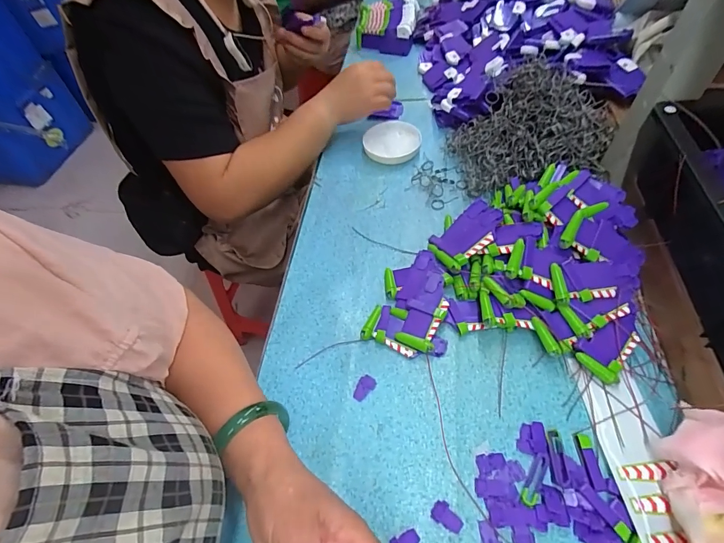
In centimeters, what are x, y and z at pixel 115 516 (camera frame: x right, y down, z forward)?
(-12.7, 12.6, 19.7)

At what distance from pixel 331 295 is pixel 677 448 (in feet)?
1.145

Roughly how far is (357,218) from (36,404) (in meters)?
0.409

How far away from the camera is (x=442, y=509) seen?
0.332 meters

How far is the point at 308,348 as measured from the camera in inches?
16.95

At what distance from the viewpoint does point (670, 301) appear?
0.391 metres

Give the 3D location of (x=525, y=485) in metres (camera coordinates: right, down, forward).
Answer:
(0.142, 0.186, 0.334)

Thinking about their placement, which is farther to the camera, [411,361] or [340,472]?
[411,361]

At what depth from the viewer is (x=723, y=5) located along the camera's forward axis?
328 millimetres

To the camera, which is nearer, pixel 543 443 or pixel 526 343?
pixel 543 443

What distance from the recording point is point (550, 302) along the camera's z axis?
405 mm

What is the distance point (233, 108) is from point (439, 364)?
46.6 cm

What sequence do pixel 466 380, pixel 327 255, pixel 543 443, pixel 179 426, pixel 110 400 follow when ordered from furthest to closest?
pixel 327 255
pixel 466 380
pixel 543 443
pixel 179 426
pixel 110 400

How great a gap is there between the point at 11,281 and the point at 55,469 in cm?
10.0

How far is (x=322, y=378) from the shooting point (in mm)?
410

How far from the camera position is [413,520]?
0.331m

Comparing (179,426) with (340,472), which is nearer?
(179,426)

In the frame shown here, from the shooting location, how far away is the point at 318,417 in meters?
0.389

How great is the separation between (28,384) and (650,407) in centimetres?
48.3

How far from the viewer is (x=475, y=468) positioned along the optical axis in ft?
1.146

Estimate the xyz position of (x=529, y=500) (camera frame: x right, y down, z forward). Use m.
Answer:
(0.142, 0.194, 0.325)

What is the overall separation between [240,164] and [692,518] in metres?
0.594

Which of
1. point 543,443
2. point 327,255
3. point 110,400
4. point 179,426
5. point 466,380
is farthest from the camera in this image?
point 327,255
